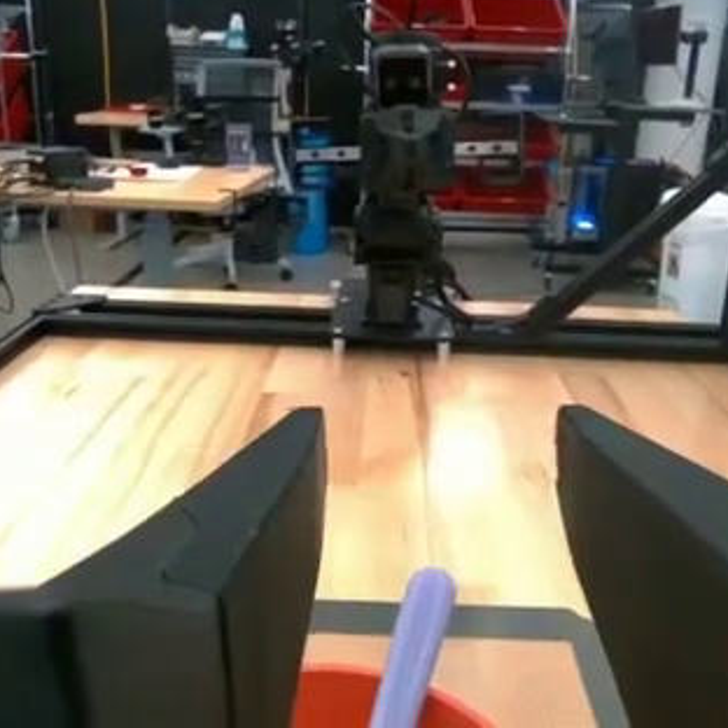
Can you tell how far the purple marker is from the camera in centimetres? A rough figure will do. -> ~27 cm
